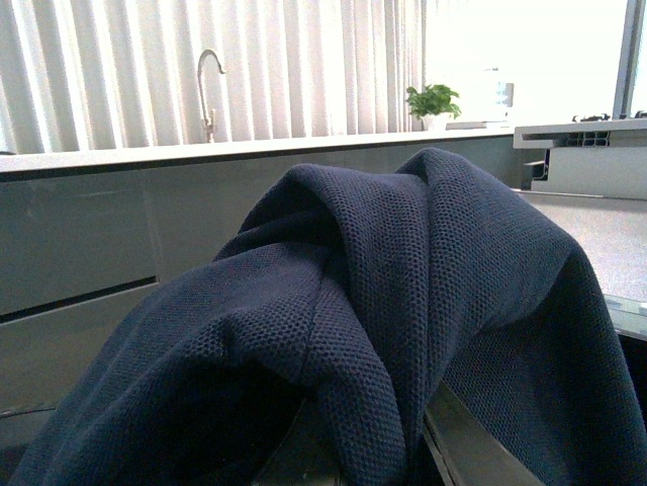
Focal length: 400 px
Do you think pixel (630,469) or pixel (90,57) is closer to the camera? Pixel (630,469).
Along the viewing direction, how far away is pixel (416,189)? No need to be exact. 9 cm.
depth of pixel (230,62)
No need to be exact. 185 cm.
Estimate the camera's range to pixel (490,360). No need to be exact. 10 cm.
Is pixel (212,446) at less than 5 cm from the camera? No.
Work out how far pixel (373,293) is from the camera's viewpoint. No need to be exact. 7 cm.
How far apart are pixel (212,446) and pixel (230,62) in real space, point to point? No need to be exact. 202 cm.
